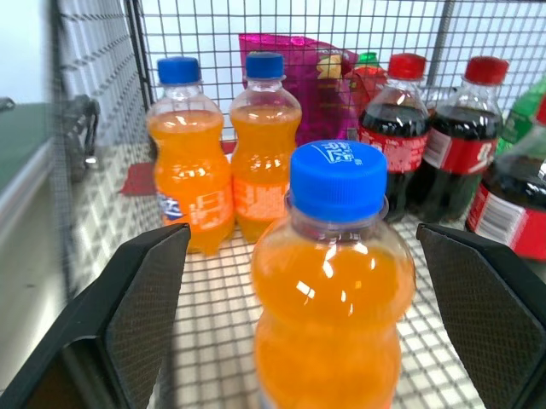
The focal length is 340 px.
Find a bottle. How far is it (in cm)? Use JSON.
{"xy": [333, 289], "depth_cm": 10.2}
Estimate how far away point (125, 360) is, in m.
0.06
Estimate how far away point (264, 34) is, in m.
0.41
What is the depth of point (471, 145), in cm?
28.6
